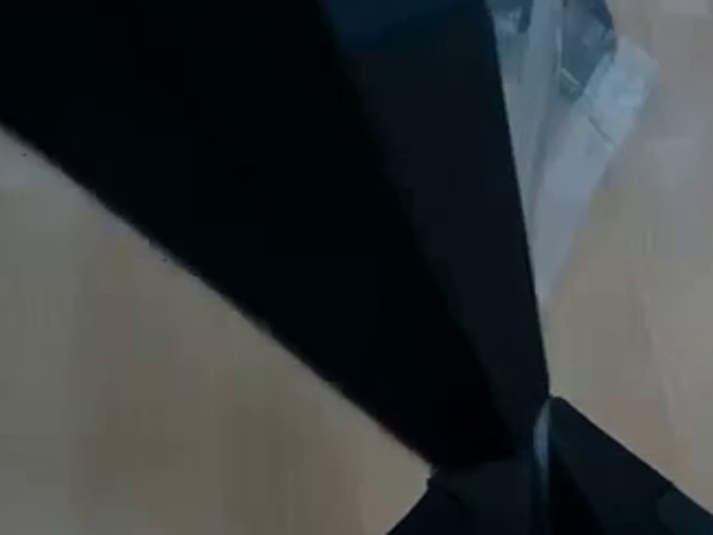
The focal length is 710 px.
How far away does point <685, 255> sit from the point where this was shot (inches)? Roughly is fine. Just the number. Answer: 12
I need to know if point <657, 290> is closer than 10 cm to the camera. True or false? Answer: False
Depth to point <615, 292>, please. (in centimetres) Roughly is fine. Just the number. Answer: 29
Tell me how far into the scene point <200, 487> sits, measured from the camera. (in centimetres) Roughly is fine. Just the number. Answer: 23
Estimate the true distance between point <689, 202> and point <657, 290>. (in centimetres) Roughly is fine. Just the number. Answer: 5
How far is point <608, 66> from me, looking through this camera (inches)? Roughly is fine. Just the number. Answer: 11
